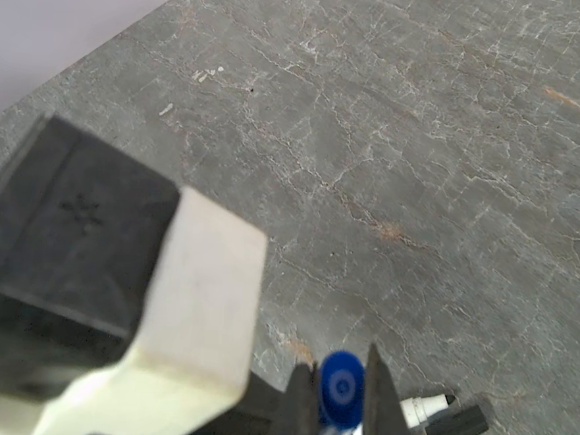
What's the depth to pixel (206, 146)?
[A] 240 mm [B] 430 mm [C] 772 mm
[B]
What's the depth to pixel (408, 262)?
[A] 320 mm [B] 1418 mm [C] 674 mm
[A]
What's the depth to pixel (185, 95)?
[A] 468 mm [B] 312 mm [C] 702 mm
[A]
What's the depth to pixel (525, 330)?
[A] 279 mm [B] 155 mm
[A]
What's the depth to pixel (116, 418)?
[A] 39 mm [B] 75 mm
[B]
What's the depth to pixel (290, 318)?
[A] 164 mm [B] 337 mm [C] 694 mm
[B]
